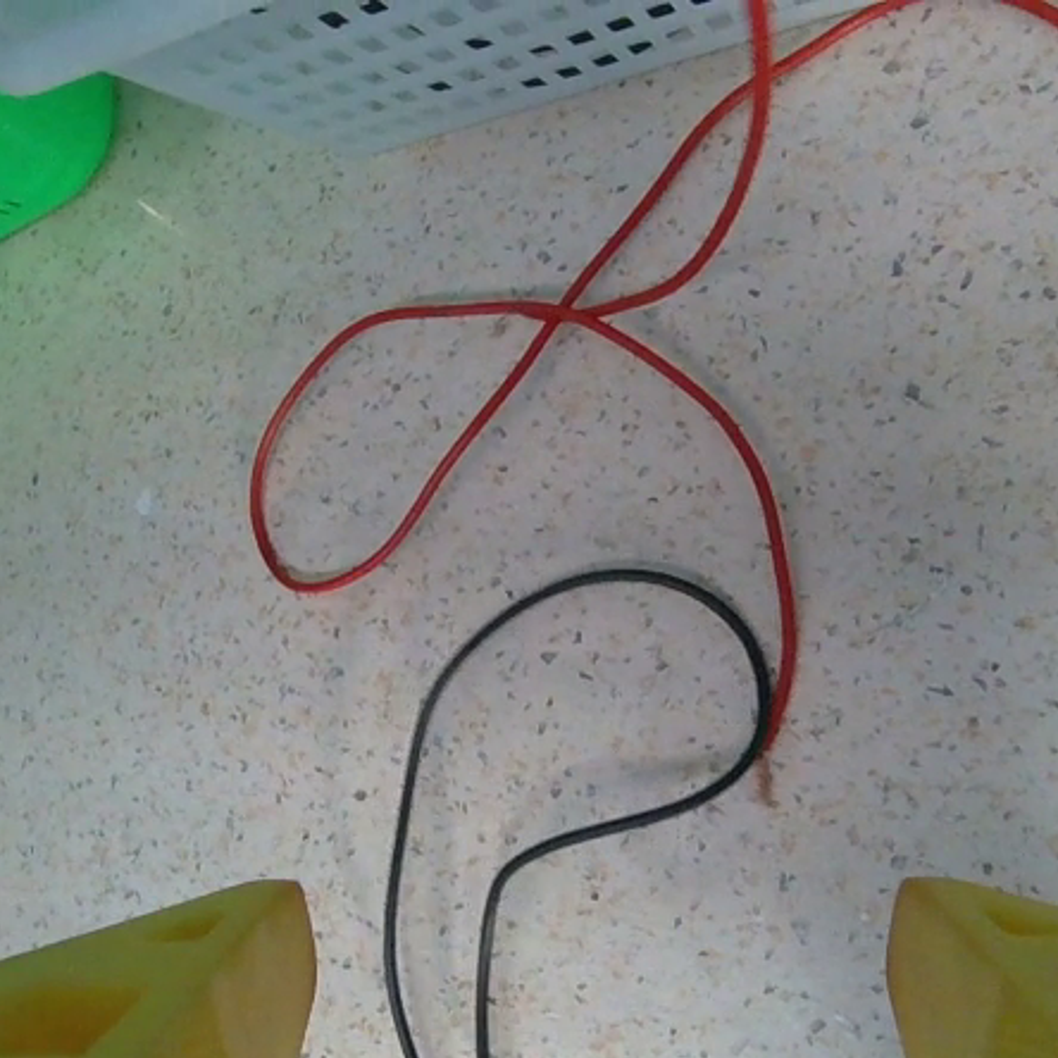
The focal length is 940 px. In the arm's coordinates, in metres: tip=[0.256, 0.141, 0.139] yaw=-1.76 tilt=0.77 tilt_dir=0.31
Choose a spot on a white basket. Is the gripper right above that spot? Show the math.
White basket: pixel (368, 77)
Going straight down, the gripper lands at: (844, 840)
Offset right in the picture ~ -0.095 m
Offset up in the picture ~ 0.187 m
Picture right, in the arm's axes = (cos(yaw), sin(yaw)) = (cos(-1.76), sin(-1.76)) = (-0.188, -0.982)
Picture up, in the arm's axes = (-sin(yaw), cos(yaw)) = (0.982, -0.188)
Move = offset right * picture right + offset up * picture up = -0.095 * (-0.188, -0.982) + 0.187 * (0.982, -0.188) = (0.201, 0.058) m
Target = tip + move = (0.256, 0.141) + (0.201, 0.058) = (0.457, 0.199) m
Length of the move = sqrt(0.201**2 + 0.058**2) = 0.209 m
Lined up (within 0.02 m)? 0.209 >= 0.02, so no
